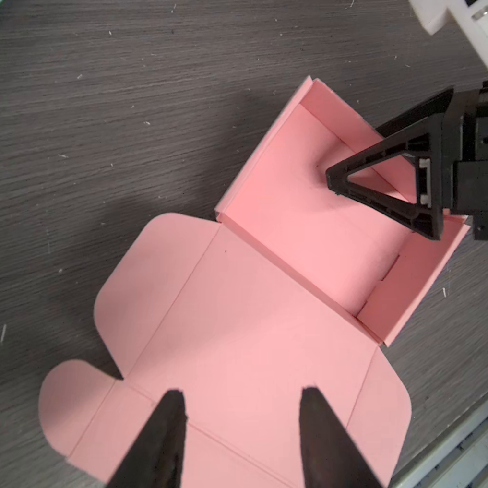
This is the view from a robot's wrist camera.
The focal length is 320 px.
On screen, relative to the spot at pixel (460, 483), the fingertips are higher.
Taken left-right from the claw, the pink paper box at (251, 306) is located 0.4in right.
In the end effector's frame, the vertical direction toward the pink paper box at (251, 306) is down.
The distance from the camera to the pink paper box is 7.7in.
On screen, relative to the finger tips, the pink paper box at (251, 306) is higher.
